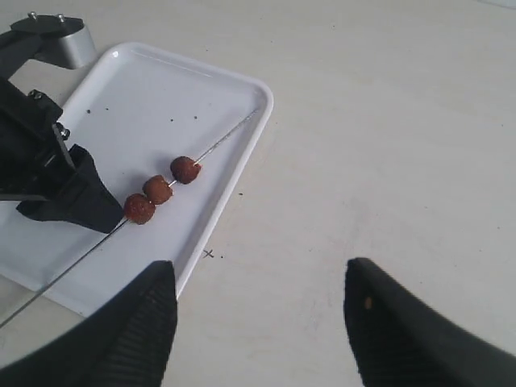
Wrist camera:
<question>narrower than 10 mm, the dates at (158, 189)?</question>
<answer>nope</answer>
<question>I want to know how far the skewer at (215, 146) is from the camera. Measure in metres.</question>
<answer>0.383 m</answer>
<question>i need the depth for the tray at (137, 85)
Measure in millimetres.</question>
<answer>422 mm</answer>
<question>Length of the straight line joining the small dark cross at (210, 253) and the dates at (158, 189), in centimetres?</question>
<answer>7.0 cm</answer>
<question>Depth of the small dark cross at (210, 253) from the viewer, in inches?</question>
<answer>13.2 in</answer>
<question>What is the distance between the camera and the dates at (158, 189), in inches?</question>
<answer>13.4 in</answer>
